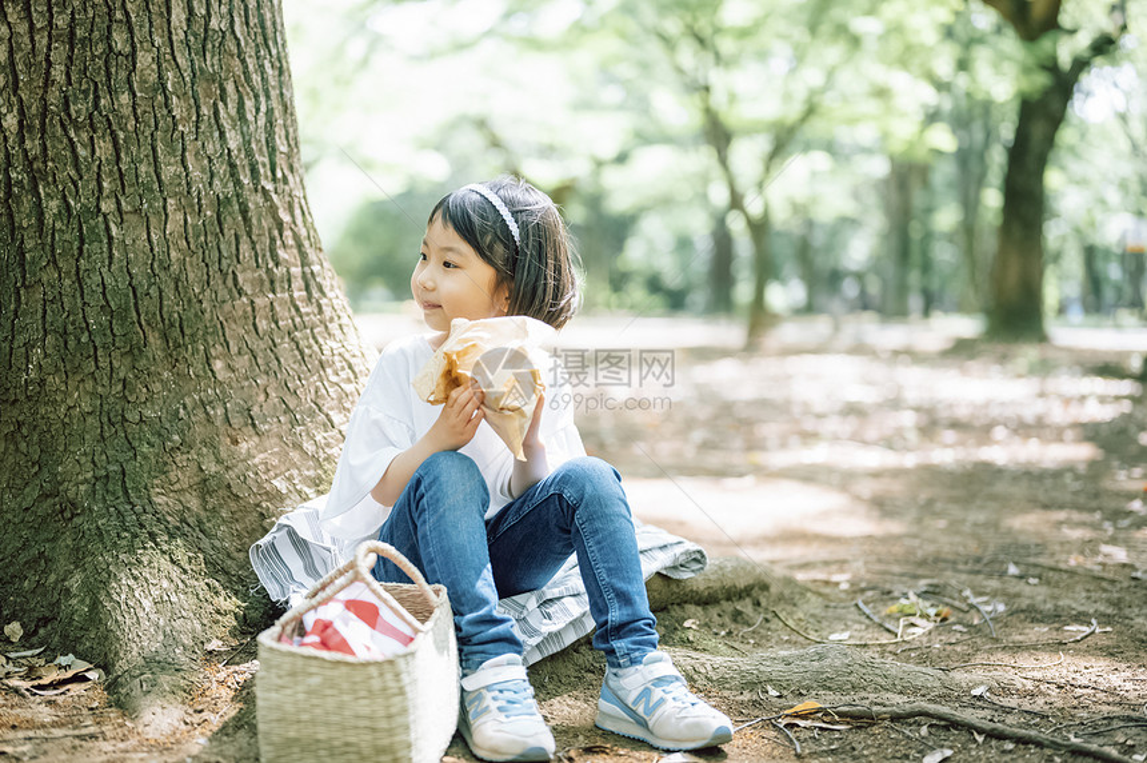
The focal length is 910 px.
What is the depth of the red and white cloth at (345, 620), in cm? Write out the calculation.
Endpoints: (301, 616), (413, 639)
True span ≈ 22.8 cm
Span in pixels = √((413 − 301)² + (639 − 616)²) = 114 px
Depth = focal length × true span / span in pixels = 910 × 22.8 / 114 = 182.0 cm
